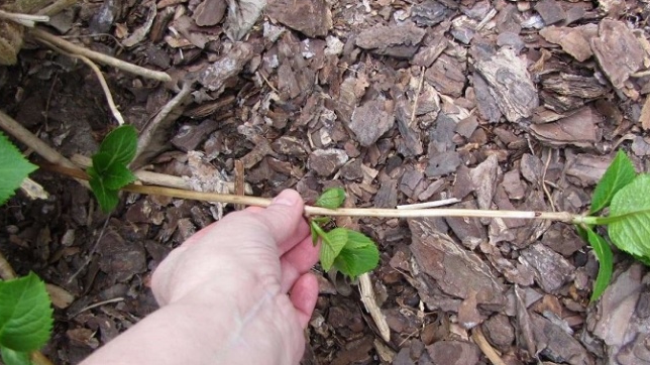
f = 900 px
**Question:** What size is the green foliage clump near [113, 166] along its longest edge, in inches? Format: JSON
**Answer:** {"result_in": 2.6}

